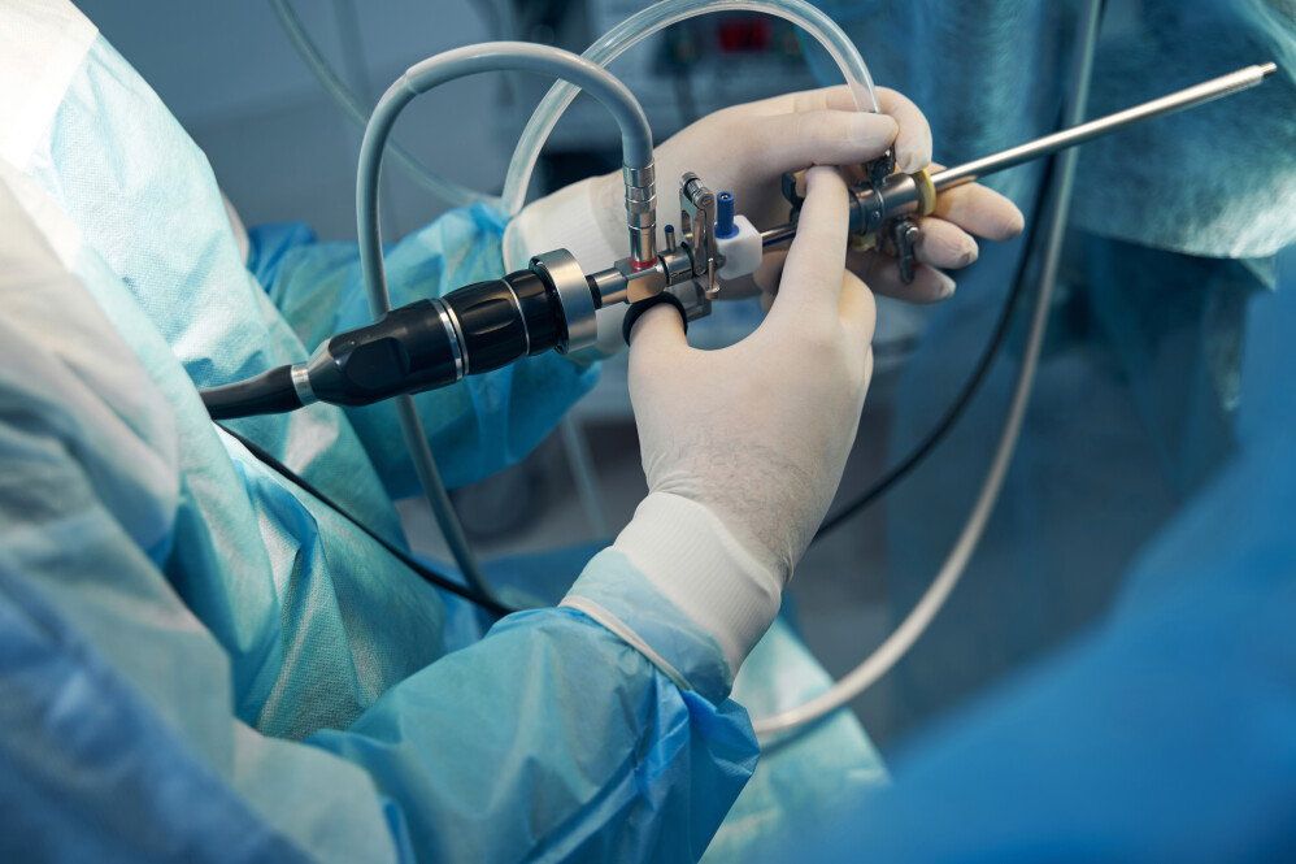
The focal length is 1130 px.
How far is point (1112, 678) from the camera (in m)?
0.324
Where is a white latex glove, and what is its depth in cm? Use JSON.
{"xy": [751, 433], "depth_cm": 49.9}
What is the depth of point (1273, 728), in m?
0.307
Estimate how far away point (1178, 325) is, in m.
0.722
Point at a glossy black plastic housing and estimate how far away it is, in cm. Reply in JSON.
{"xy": [439, 341], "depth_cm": 48.2}
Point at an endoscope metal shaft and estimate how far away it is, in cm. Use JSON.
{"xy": [1065, 140], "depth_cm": 57.6}
